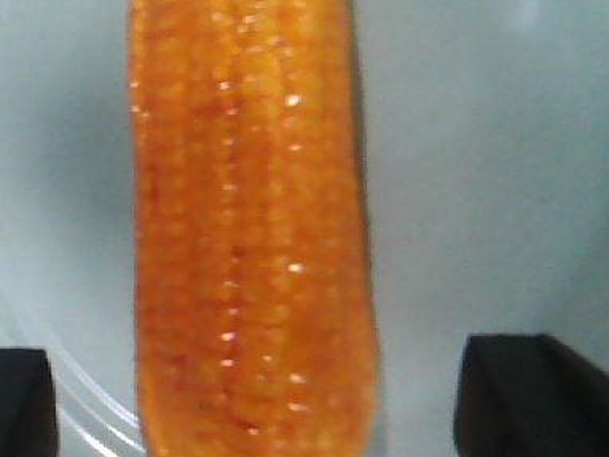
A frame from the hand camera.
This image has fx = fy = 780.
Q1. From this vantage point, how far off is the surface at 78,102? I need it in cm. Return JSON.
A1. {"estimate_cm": 18.4}

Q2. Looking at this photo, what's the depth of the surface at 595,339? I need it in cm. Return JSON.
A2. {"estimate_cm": 15.5}

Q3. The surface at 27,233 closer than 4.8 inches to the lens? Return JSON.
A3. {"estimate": false}

